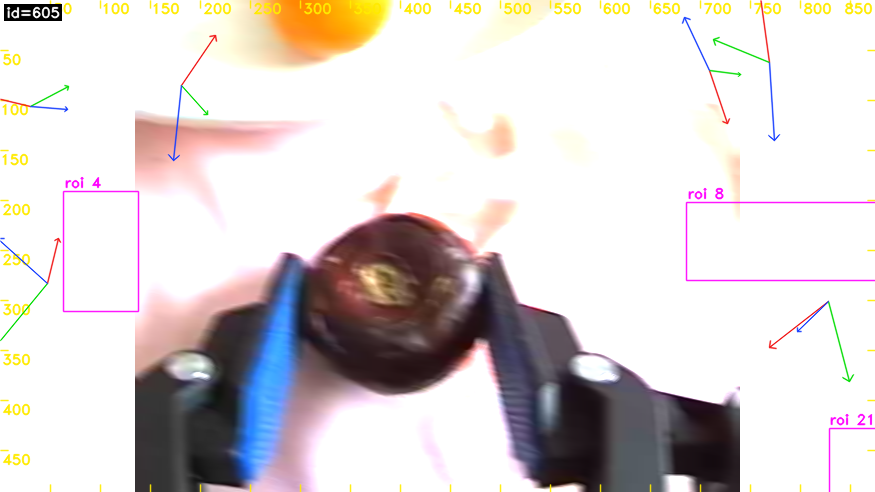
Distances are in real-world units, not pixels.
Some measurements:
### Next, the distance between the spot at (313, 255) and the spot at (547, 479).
about 3.3 inches

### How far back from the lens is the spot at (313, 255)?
about 5.3 inches

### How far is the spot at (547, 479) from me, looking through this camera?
about 3.0 inches

